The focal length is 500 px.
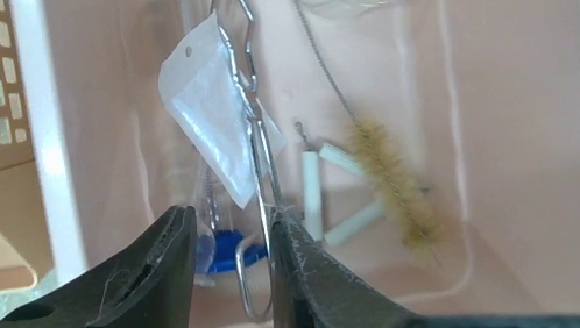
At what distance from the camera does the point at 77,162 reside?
17.4 cm

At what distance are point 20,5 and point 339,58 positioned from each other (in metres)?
0.20

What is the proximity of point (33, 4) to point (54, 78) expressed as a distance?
0.03 metres

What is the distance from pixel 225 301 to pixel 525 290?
0.16 meters

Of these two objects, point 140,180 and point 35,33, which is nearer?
point 35,33

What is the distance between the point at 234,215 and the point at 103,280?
225 mm

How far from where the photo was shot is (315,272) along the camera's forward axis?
3.68 inches

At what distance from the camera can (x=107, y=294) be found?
0.08 metres

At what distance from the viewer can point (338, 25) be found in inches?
12.35

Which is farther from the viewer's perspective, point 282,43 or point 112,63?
point 282,43

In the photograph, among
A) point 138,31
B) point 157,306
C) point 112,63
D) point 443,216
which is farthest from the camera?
point 443,216

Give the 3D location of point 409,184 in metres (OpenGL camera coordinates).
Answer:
(0.070, -0.012, -0.304)

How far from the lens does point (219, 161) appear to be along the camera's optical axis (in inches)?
10.82

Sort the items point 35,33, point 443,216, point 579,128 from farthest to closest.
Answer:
point 443,216
point 579,128
point 35,33

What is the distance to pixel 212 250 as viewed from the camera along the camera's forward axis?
0.927ft

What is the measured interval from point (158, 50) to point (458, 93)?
0.18 m

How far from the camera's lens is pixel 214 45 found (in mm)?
272

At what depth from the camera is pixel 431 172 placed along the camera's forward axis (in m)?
0.32

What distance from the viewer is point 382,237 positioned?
0.33 meters

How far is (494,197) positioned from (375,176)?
66 millimetres

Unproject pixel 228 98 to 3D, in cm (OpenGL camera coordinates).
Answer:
(-3.5, 3.7, -28.1)

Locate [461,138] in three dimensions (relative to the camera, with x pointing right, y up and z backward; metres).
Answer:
(0.098, 0.015, -0.293)

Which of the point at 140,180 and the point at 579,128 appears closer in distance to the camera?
the point at 579,128
